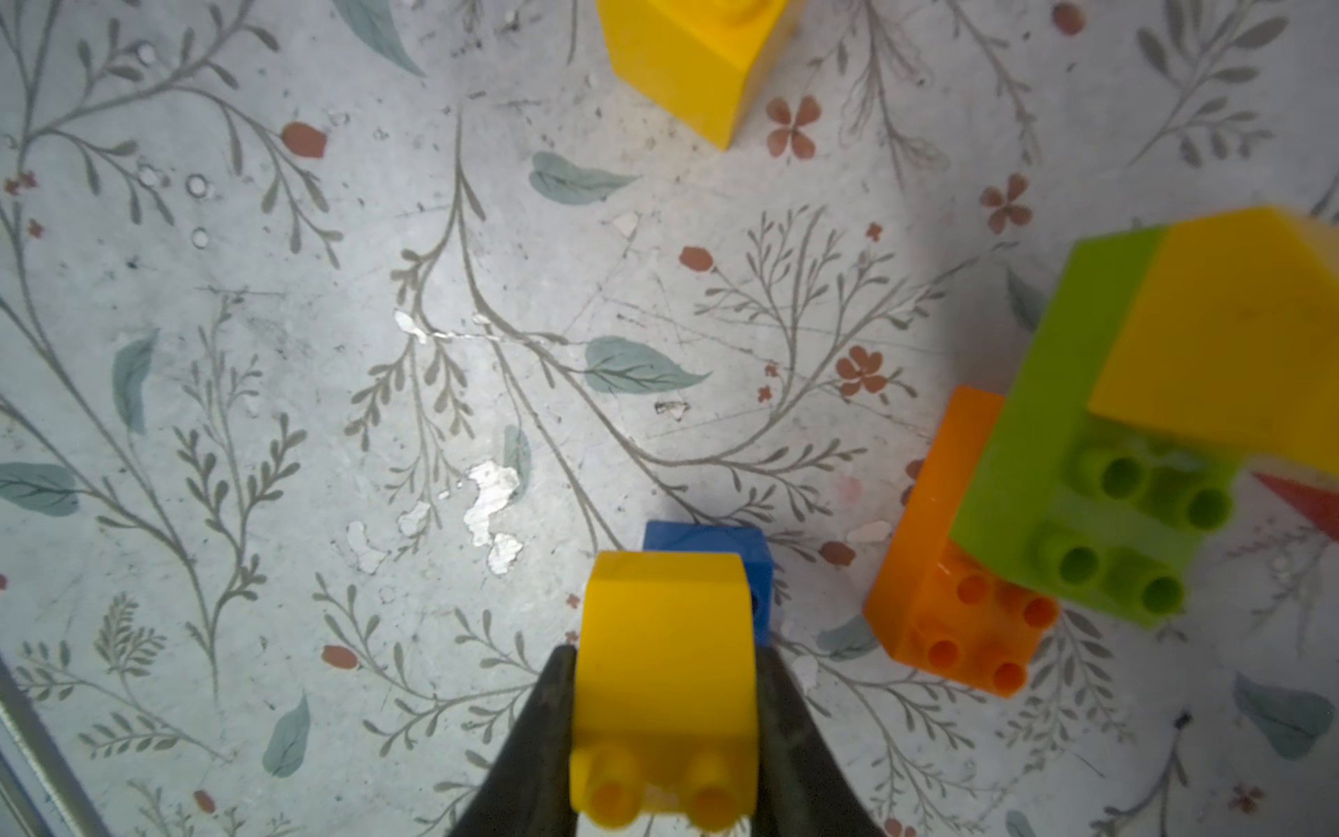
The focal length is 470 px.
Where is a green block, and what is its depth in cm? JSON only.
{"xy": [1090, 510], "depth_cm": 8.5}
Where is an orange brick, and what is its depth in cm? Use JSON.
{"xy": [955, 623], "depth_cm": 10.9}
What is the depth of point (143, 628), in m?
0.139
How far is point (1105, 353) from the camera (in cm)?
8.2
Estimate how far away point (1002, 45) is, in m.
0.107
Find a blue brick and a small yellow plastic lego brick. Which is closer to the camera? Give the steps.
Blue brick: at (667, 536), depth: about 12.2 cm
Small yellow plastic lego brick: at (667, 684), depth: about 8.4 cm
Depths: 8.4 < 12.2
Answer: small yellow plastic lego brick
